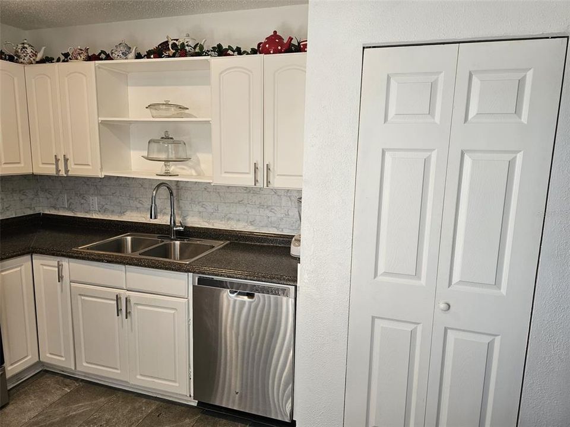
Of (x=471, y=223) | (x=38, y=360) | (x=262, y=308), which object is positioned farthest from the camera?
(x=38, y=360)

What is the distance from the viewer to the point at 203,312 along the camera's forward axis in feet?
7.23

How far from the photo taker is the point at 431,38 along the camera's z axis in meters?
1.46

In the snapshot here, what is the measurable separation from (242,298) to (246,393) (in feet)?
1.83

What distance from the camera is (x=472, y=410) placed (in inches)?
63.4

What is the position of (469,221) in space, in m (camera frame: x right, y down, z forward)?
(0.72, 0.03, 1.52)

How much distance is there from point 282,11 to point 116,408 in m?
2.64

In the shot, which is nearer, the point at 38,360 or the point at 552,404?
the point at 552,404

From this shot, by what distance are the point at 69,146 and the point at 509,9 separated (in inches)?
104

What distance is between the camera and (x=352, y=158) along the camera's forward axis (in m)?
1.61

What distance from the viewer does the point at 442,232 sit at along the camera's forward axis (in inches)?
61.0

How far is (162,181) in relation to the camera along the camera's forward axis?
2875 millimetres

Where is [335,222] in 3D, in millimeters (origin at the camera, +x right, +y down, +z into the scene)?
(215, 37, 1673)

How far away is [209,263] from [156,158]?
2.84 ft

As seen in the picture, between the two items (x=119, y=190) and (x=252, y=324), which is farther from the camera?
(x=119, y=190)

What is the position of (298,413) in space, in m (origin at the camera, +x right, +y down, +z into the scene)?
(0.07, 0.94, 1.84)

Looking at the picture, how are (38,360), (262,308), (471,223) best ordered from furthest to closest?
1. (38,360)
2. (262,308)
3. (471,223)

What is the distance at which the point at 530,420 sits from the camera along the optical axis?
1557mm

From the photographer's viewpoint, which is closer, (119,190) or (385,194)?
(385,194)

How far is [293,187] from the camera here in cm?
228

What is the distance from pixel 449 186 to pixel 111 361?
2.21m

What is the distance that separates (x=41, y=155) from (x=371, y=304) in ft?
8.21

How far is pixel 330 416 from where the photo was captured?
1799mm
